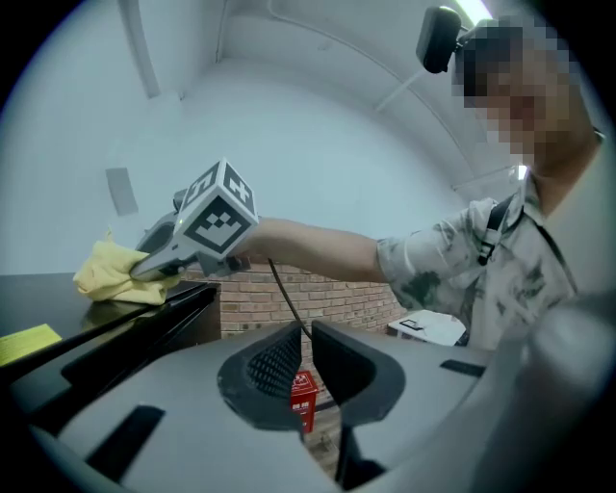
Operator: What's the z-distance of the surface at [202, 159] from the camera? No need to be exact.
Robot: about 63 centimeters
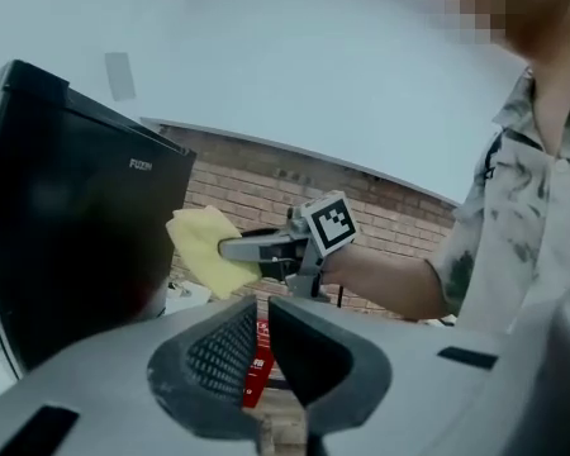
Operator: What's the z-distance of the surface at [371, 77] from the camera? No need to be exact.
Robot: about 78 centimeters
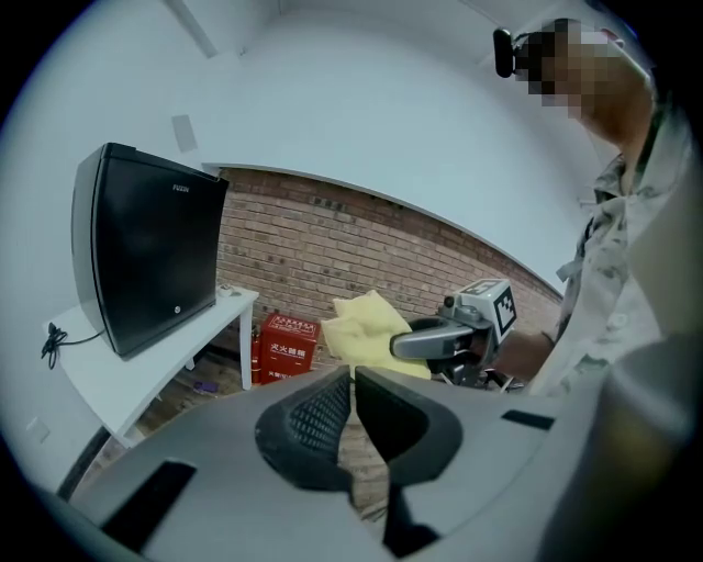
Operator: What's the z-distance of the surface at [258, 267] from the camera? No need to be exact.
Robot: about 101 centimeters
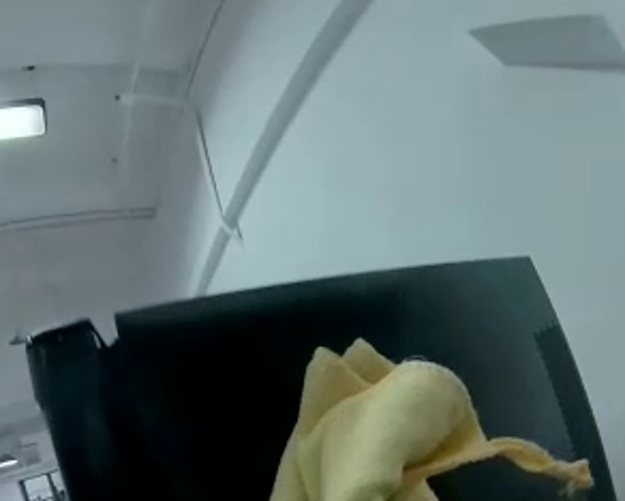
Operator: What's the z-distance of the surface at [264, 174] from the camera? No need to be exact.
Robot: about 143 centimeters
